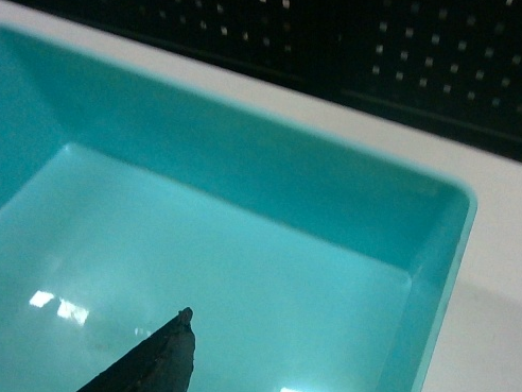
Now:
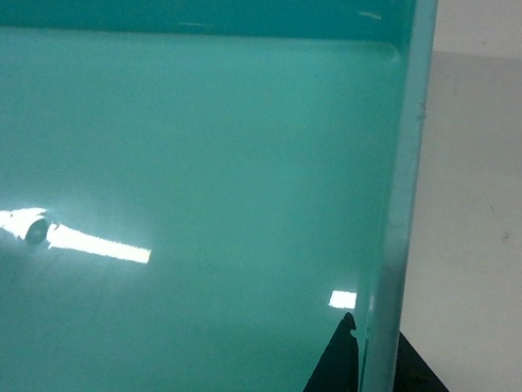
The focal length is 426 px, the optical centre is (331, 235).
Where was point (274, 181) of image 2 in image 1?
[297, 359]
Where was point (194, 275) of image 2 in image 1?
out of view
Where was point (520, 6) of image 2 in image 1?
[465, 264]
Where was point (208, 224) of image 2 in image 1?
[249, 383]
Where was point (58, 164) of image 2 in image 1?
[146, 319]
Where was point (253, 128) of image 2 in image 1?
[287, 318]
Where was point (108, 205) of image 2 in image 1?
hidden
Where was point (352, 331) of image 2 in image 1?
on the gripper
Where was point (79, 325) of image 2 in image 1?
out of view
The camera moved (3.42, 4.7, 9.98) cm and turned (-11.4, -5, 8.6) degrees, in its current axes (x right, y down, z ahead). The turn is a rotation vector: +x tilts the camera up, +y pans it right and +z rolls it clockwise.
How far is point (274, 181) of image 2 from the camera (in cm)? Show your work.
Same point in image 1: (297, 359)
Lens distortion: small
Without the rotation = (297, 359) rotated by (11.4, 5, -8.6) degrees = (347, 272)
Parallax in y = 272 − 181 = 91 px
Pixels from centre = 272 − 235 = 37 px
Depth = (focal length × move down − pixels from centre × move ahead) / parallax = (426 × 4.7 − 37 × 9.98) / 91 = (2002.2 − 369.26) / 91 = 1632.94 / 91 = 17.9 cm
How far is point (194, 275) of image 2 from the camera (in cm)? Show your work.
Same point in image 1: out of view, so can't triangulate
Depth by eye ≈ 17.0 cm
